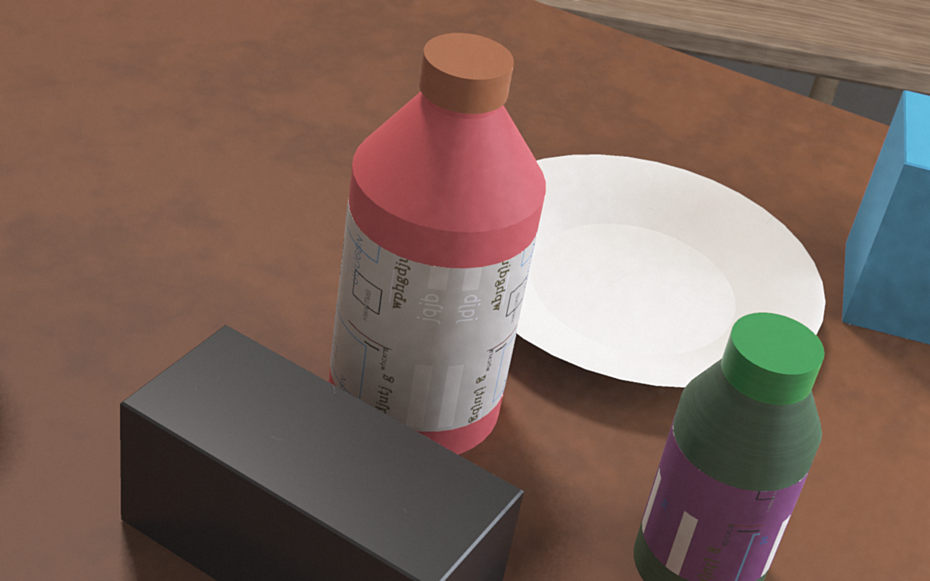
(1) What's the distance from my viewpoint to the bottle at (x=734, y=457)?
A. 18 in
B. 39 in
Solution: A
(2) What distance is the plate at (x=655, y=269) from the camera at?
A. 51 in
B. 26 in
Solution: B
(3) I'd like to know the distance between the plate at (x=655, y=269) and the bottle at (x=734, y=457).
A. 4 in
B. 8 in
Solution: B
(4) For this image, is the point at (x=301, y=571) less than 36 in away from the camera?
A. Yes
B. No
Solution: A
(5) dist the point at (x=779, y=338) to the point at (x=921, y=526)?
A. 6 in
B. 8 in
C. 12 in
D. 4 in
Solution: A
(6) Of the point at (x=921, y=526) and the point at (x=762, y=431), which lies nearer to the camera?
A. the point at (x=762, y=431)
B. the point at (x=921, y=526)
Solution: A
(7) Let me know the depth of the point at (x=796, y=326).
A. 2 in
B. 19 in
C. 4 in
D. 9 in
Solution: B
